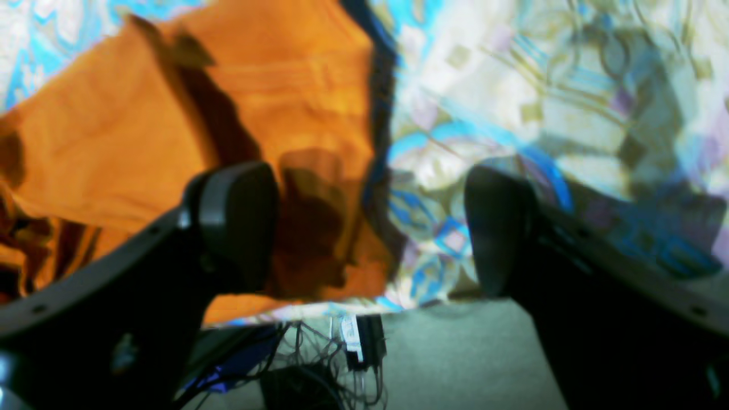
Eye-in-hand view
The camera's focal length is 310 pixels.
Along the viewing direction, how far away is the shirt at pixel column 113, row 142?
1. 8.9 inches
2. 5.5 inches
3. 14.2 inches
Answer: 2.
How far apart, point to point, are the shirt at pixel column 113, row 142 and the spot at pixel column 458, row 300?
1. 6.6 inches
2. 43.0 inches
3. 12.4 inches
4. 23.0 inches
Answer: 1.
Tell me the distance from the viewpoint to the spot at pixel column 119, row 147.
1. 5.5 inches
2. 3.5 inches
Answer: 1.
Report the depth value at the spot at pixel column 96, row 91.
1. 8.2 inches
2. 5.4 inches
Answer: 2.
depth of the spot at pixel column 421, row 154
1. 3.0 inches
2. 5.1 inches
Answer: 2.
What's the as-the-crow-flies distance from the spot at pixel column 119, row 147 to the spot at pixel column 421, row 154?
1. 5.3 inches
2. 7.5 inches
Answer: 1.
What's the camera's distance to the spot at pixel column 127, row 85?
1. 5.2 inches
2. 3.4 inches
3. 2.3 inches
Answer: 1.
